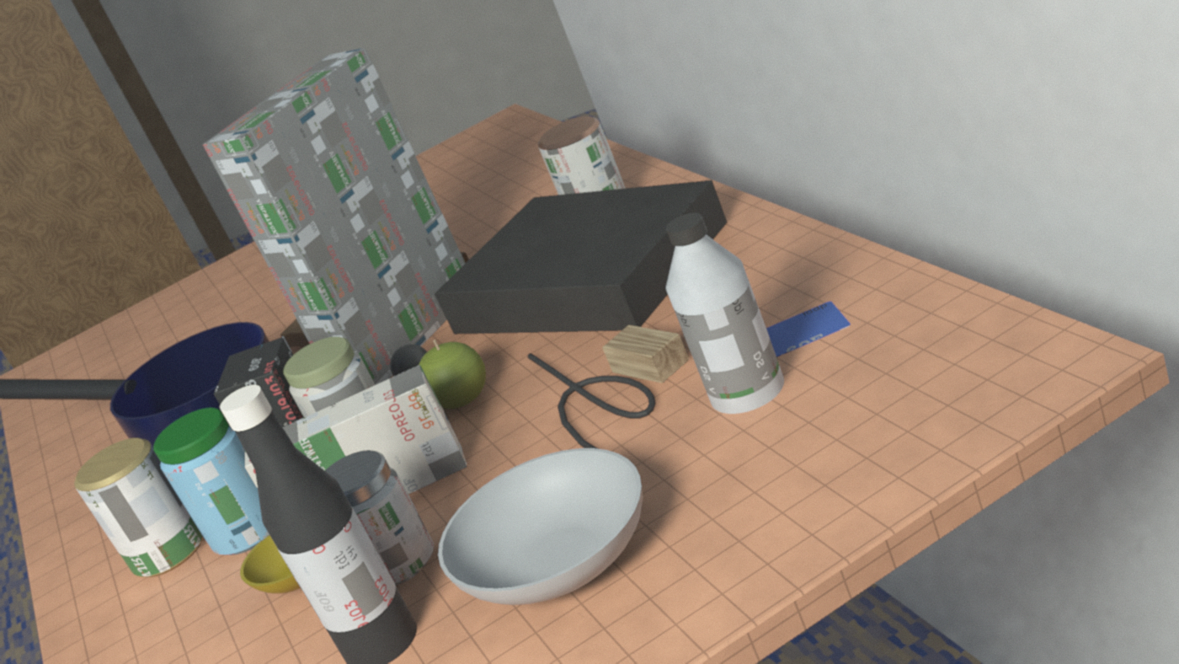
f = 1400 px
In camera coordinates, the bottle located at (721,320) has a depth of 111.3 cm.
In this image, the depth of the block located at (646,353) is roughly 123.5 cm.
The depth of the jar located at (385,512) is 109.2 cm.
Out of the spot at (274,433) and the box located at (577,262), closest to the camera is the spot at (274,433).
